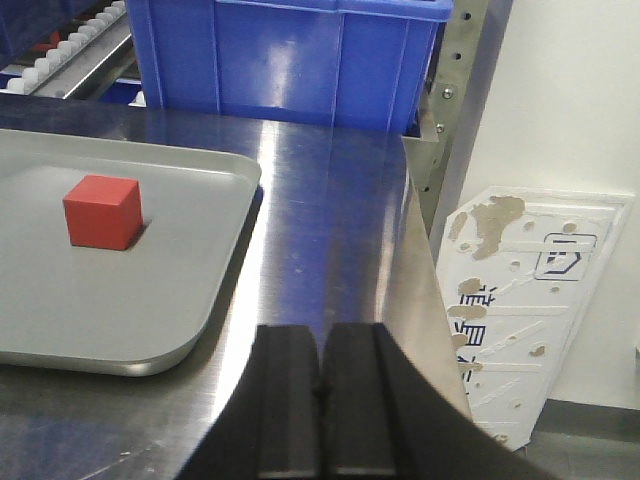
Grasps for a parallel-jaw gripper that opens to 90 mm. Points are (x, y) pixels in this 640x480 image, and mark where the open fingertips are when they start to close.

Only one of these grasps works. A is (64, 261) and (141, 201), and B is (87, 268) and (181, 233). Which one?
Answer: A

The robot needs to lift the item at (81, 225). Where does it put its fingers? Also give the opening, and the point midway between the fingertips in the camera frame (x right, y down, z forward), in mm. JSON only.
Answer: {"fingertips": [[58, 245], [147, 212]], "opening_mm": 64, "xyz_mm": [-144, 4, 336]}

